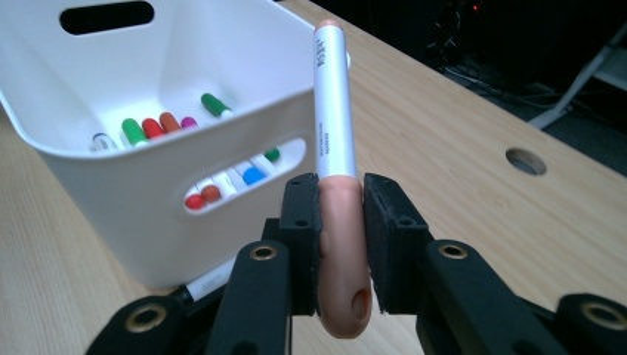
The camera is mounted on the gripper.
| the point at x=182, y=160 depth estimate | 15 cm |
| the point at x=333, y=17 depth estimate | 63 cm |
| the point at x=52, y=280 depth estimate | 23 cm |
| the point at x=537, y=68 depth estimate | 159 cm |
